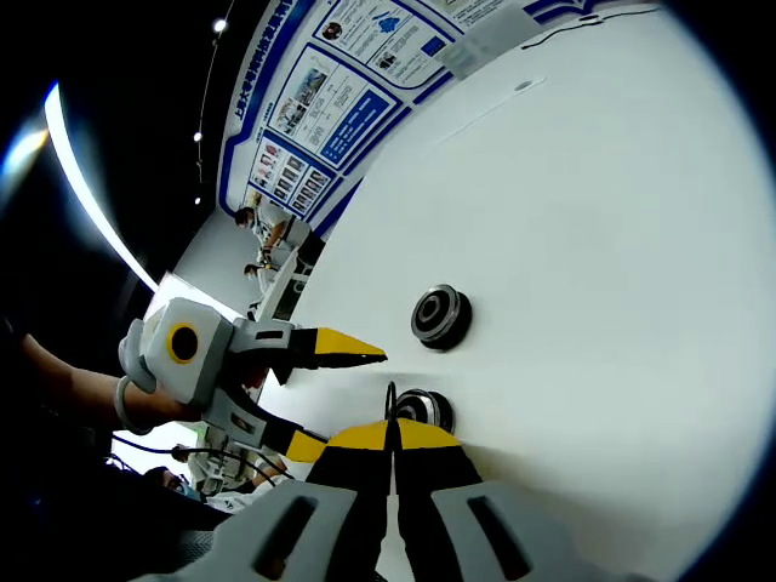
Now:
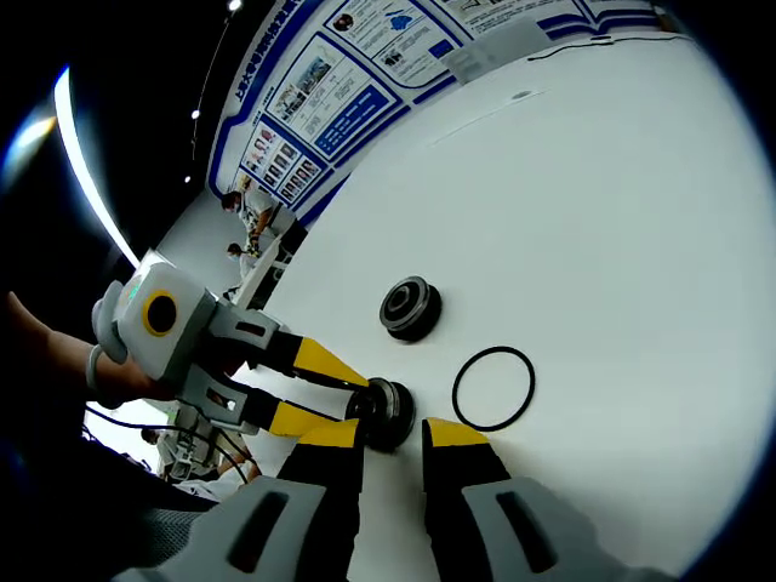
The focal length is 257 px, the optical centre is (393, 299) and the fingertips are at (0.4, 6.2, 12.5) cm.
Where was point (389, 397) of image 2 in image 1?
[429, 407]
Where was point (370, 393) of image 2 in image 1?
[408, 404]
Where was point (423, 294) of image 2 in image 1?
[454, 301]
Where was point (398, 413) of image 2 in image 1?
[439, 423]
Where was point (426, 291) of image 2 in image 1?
[456, 299]
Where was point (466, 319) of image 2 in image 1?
[498, 324]
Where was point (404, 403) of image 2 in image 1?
[444, 412]
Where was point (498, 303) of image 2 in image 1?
[529, 305]
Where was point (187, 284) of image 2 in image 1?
[205, 314]
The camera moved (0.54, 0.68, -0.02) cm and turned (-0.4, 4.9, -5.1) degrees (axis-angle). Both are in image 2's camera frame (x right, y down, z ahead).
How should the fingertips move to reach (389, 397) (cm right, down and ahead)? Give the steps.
Match in image 1: (429, 407)
Lens distortion: too large to triangulate
Depth ≈ 13.3 cm
Right of the camera ≈ -0.2 cm
Down from the camera ≈ 5.3 cm
From the fingertips = (right, down, depth) - fingertips = (-0.2, 5.3, 13.3) - (0.4, 6.2, 12.5) = (-0.6, -0.9, 0.8) cm
If I closed now, would that point be between the fingertips? maybe
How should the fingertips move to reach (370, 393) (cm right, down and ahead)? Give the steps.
Match in image 1: (408, 404)
Lens distortion: too large to triangulate
Depth ≈ 14.1 cm
Right of the camera ≈ -1.3 cm
Down from the camera ≈ 5.4 cm
From the fingertips = (right, down, depth) - fingertips = (-1.3, 5.4, 14.1) - (0.4, 6.2, 12.5) = (-1.7, -0.8, 1.6) cm
If I closed now, would that point be between the fingertips? no
